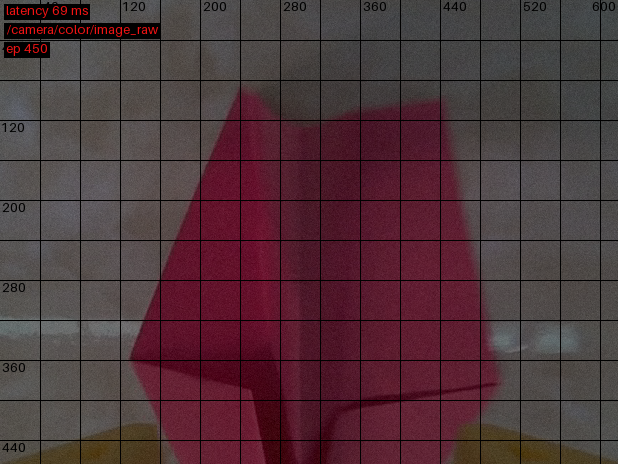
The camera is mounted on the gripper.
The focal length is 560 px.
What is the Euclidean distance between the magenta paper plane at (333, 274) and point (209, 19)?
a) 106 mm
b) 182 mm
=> a)
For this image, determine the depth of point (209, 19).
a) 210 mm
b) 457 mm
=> a)
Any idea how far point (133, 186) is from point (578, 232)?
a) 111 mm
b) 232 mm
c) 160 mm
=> c)
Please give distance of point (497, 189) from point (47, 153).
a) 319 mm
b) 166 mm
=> b)
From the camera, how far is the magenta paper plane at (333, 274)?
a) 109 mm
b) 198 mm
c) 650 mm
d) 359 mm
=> b)
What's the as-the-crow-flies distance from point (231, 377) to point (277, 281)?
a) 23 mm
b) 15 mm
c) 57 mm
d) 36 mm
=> d)
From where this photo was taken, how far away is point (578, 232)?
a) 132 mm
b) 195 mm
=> b)
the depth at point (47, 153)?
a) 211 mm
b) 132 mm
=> a)
